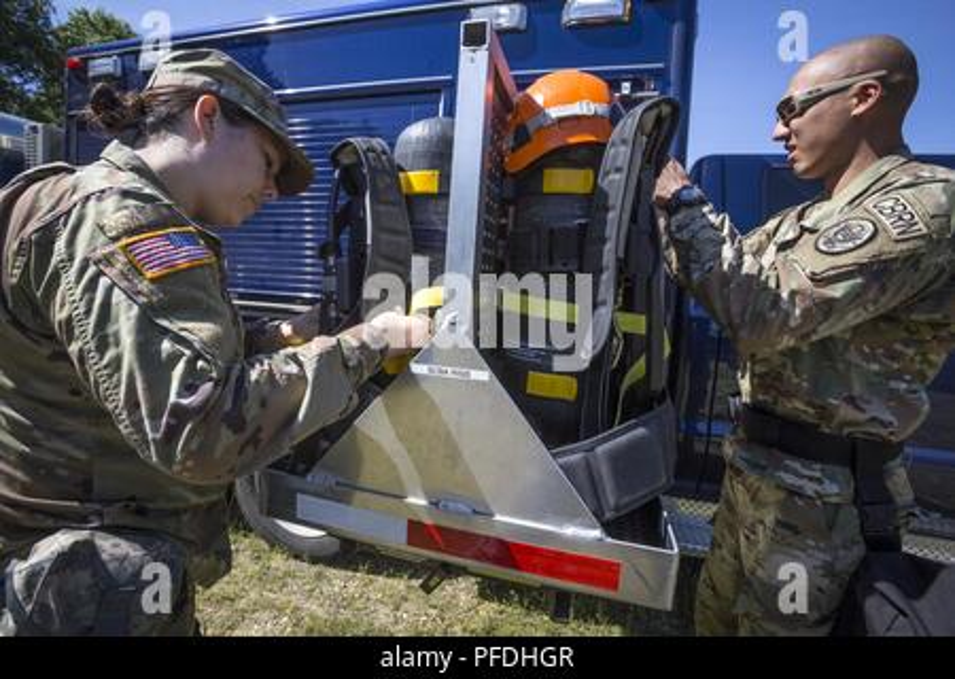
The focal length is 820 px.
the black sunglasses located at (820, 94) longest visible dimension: 0.19 m
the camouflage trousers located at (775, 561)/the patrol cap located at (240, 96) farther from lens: the camouflage trousers
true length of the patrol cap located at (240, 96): 0.24 m
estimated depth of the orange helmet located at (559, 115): 1.37 m
